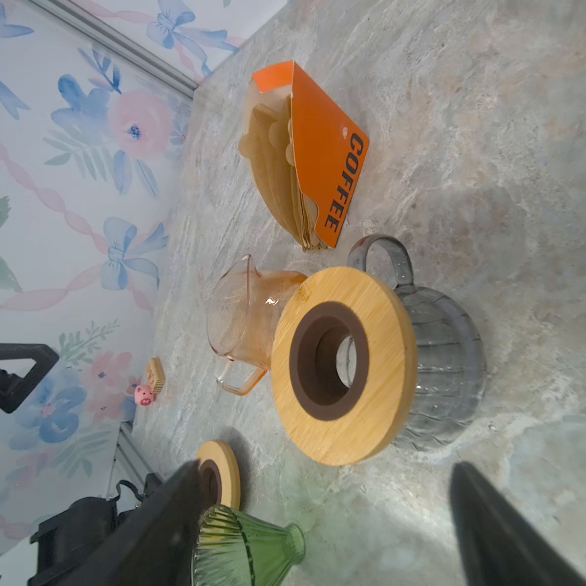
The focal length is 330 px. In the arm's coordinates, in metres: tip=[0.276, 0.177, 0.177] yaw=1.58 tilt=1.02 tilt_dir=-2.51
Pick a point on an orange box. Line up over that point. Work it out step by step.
Orange box: at (330, 141)
Spot straight below the gripper: (503, 432)
Error right in the image ≈ -0.090 m
Error up in the image ≈ 0.226 m
Image right, in the arm's axes = (cos(yaw), sin(yaw)) = (cos(1.58), sin(1.58)) = (-0.009, 1.000)
Image up, in the arm's axes = (-sin(yaw), cos(yaw)) = (-1.000, -0.009)
Move = error right × image right + error up × image up = -0.090 × (-0.009, 1.000) + 0.226 × (-1.000, -0.009) = (-0.225, -0.092) m
Goal = tip + move = (0.276, 0.177) + (-0.225, -0.092) = (0.051, 0.085) m
Distance to move = √((-0.225)² + (-0.092)²) = 0.243 m
Lined up before moving (within 0.02 m)? 0.243 ≥ 0.02, so no
